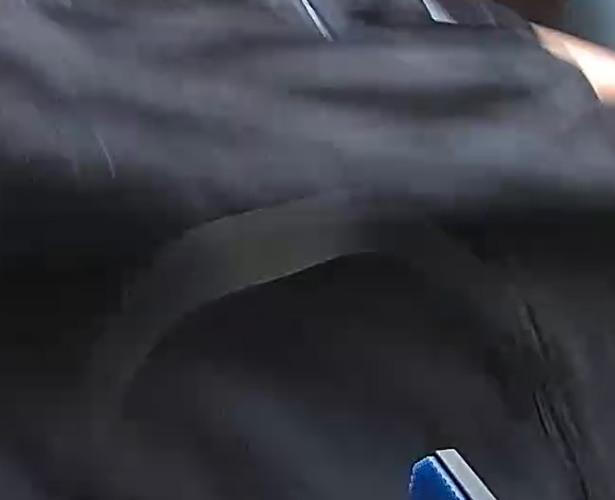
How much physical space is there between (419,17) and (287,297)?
286mm

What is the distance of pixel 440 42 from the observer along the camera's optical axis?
388 mm

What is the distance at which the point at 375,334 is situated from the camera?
20.7 centimetres

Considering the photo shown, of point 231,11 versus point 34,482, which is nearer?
point 34,482

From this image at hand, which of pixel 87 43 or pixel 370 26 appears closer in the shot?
pixel 87 43

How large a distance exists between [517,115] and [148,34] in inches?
8.85

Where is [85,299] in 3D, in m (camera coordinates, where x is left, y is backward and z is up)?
(0.073, -0.181, -0.016)

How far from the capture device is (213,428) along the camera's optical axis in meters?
0.17

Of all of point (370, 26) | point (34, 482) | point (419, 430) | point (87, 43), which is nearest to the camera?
point (34, 482)

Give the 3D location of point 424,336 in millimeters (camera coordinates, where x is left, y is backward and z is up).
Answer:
(-44, -213, -31)

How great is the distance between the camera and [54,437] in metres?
0.15

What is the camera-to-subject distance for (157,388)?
17.0 cm

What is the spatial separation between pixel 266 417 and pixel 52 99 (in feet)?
0.49

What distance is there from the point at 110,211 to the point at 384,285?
10.6 cm

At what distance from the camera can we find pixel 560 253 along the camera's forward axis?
28.4 cm

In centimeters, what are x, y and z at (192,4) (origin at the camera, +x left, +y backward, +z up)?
(6.4, -32.7, 15.0)

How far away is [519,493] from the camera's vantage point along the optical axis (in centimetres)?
18.6

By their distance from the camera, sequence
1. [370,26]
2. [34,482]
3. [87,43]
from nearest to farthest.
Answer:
[34,482]
[87,43]
[370,26]

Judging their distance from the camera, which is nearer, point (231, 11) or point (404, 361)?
point (404, 361)

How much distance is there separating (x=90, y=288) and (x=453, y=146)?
18.9cm

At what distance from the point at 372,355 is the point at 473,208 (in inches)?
4.01

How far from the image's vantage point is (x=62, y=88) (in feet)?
0.72

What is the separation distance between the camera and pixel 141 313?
7.24 inches
